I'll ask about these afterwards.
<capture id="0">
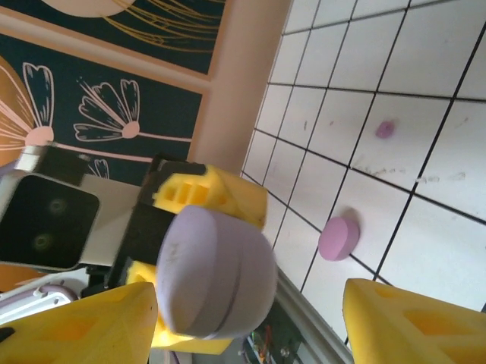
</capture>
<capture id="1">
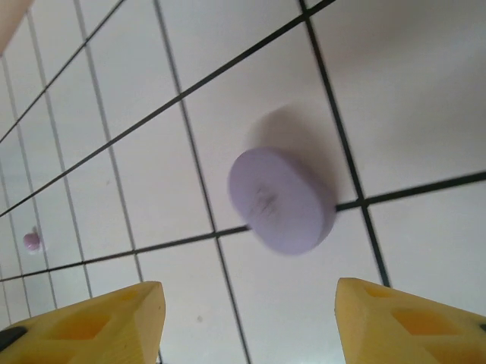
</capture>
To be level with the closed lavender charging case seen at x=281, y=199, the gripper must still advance 5.6 cm.
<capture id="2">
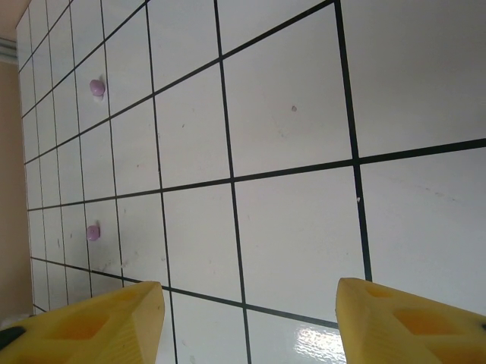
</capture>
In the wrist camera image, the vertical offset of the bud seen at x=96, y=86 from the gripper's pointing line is 1.6 cm up.
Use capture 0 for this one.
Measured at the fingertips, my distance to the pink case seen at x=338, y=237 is 29.8 cm.
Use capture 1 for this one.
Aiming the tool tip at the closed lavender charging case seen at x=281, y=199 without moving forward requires 1.6 cm to the right and 0.3 cm up.
